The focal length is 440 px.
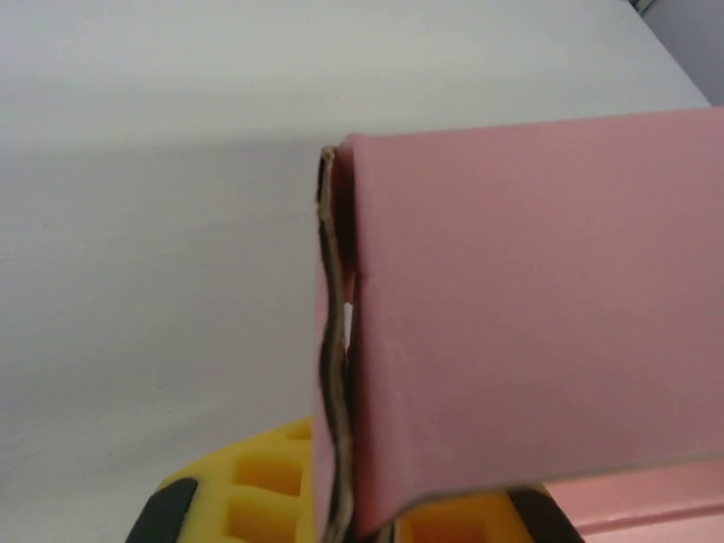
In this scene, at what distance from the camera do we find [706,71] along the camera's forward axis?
0.559 m

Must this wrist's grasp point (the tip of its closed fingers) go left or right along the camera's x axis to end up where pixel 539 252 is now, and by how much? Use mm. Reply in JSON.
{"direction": "right", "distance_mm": 28}

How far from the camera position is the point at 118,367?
0.202 metres

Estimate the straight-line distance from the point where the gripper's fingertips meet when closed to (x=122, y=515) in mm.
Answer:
145

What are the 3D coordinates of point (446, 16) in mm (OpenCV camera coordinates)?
(85, -247, 426)

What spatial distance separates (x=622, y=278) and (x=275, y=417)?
180 millimetres

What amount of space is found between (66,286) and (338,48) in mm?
266

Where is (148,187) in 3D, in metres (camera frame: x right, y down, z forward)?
(-0.118, -0.047, 0.248)

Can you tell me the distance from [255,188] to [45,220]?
0.109 metres

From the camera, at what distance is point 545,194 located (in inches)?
3.22

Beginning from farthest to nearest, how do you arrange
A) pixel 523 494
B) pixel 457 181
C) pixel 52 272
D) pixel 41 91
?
pixel 41 91 > pixel 52 272 > pixel 457 181 > pixel 523 494

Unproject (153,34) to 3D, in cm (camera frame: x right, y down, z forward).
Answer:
(-13.9, -16.1, 29.8)

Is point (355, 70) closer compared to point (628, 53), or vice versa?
point (355, 70)

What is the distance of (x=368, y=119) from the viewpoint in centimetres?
32.8

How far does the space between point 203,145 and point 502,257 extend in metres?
0.244

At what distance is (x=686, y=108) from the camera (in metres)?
0.503

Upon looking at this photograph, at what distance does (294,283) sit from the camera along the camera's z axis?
0.819 feet

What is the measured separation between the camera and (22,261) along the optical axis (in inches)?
8.24

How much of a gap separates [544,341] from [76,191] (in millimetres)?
250

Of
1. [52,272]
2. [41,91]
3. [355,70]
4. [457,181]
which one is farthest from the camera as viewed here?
[355,70]

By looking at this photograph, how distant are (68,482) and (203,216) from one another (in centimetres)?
14.0

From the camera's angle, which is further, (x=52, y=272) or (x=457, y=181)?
(x=52, y=272)

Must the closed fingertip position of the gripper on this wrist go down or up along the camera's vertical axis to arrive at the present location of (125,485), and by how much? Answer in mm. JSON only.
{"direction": "down", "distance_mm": 55}

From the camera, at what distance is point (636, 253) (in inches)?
2.87

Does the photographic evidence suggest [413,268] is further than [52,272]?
No

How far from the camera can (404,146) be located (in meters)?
0.091

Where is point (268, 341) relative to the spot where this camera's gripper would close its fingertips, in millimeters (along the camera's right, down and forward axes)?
(-49, 1, 137)
